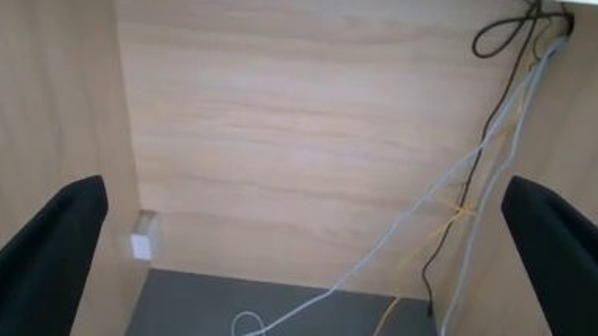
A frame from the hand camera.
**Question:** Please report the distance between the lens and the point at (183, 48).
**Answer:** 39.1 inches

**Question:** Could you figure out which of the point at (352, 287) and the point at (470, 54) is farther away?
**Answer:** The point at (352, 287)

**Question:** What's the distance from my viewpoint to the point at (554, 128)?
**Answer:** 35.1 inches

**Question:** Please report the distance between the lens and the point at (37, 97).
**Answer:** 28.5 inches

**Question:** Depth reading at the point at (287, 46)?
**Answer:** 38.6 inches

**Question:** For this image, determine the depth of the point at (512, 16).
**Answer:** 36.7 inches

